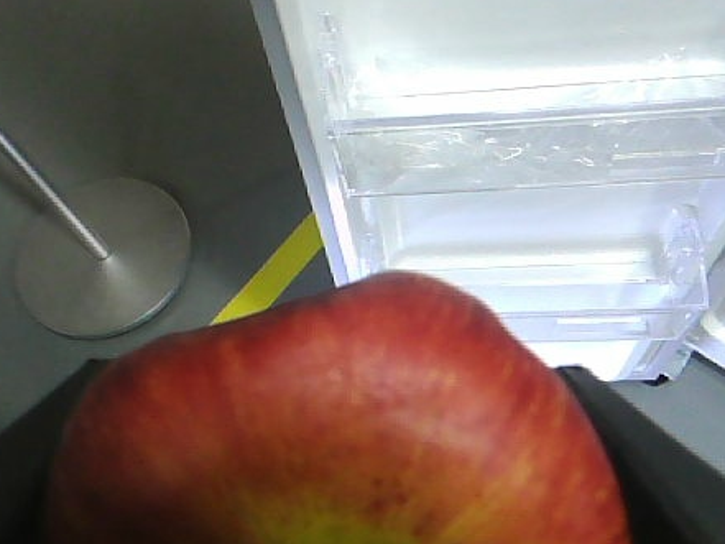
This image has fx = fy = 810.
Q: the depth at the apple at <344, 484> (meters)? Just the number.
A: 0.082
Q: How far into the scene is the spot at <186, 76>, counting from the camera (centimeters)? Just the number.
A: 142.8
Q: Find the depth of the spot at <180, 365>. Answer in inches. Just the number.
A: 3.4
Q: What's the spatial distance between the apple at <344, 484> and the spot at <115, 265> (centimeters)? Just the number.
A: 121.4
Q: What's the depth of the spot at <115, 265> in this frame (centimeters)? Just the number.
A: 123.7
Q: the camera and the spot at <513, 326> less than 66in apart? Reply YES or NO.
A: YES
